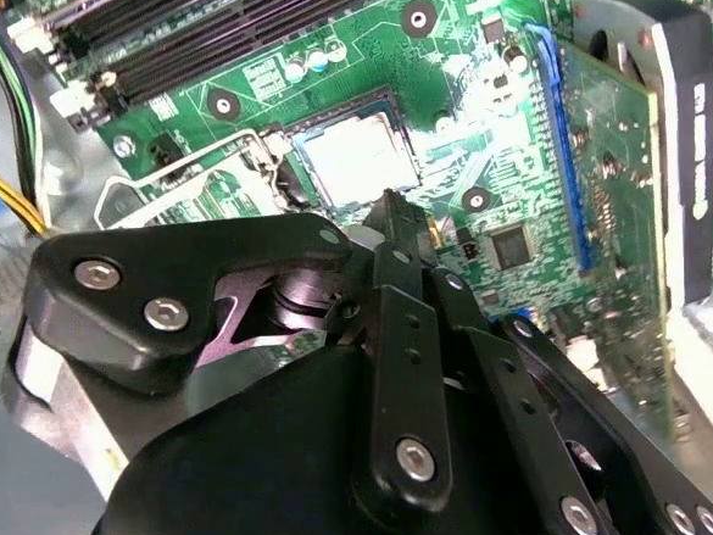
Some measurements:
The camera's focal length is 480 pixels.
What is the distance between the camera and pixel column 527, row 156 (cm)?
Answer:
around 18.7 centimeters
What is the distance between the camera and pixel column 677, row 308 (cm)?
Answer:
around 14.1 centimeters
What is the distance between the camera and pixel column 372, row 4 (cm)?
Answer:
around 15.4 centimeters
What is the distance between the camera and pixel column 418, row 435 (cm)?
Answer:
around 6.9 centimeters
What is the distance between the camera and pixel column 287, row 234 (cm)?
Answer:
around 11.0 centimeters
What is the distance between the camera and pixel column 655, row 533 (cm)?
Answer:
around 8.0 centimeters
